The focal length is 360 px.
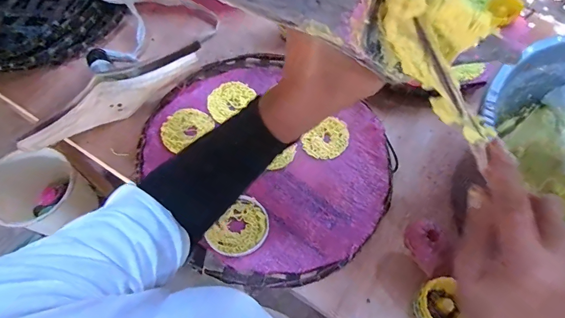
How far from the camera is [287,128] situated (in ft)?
0.95

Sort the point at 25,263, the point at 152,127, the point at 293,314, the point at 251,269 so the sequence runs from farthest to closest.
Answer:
the point at 293,314
the point at 152,127
the point at 251,269
the point at 25,263

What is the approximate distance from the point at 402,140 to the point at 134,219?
0.44m

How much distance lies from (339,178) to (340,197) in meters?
0.03

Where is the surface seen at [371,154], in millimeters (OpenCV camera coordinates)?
(140, -7, 565)

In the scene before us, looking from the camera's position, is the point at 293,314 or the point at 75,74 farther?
the point at 293,314

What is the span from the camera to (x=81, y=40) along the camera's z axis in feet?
2.02

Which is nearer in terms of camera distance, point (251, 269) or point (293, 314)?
point (251, 269)

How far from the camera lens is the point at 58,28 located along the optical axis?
0.59 m

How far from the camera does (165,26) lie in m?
0.66

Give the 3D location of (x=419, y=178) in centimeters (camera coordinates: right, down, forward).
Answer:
(22.0, 3.1, 57.5)

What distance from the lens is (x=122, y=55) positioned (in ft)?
2.04

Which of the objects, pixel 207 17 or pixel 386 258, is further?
pixel 207 17

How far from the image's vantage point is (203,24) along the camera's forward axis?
663 mm

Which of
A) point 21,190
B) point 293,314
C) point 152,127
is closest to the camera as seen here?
point 152,127

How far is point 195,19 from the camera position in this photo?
2.187ft

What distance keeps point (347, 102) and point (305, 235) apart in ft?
0.91

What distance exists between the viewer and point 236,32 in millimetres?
657

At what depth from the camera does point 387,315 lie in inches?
18.72

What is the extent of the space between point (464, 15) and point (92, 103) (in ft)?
1.65

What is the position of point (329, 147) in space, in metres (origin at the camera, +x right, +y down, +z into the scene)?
(0.074, -0.018, 0.565)

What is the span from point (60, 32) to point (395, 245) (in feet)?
2.09

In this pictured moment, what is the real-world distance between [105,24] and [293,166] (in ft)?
1.40
